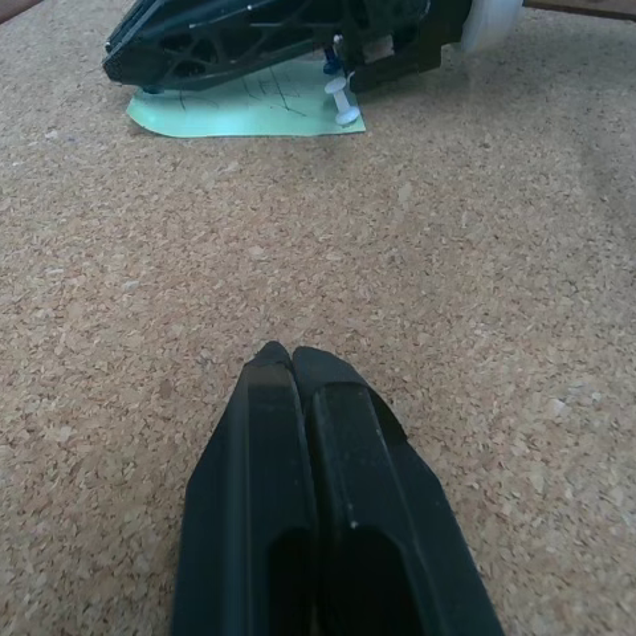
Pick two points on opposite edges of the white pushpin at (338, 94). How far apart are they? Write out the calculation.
Physical span: about 1.5 cm
Opposite edges: (332, 79), (350, 122)
Span in the image = sqrt((350 - 332)^2 + (122 - 79)^2) = 47 px
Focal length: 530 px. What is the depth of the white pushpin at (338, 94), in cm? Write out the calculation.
Distance = focal length * physical span / span in the image = 530 * 1.5 / 47 = 16.9 cm
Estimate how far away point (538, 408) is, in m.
0.099
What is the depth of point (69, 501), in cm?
9.1
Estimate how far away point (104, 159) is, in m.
0.154
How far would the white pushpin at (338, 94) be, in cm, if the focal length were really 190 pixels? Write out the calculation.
Distance = focal length * physical span / span in the image = 190 * 1.5 / 47 = 6.1 cm
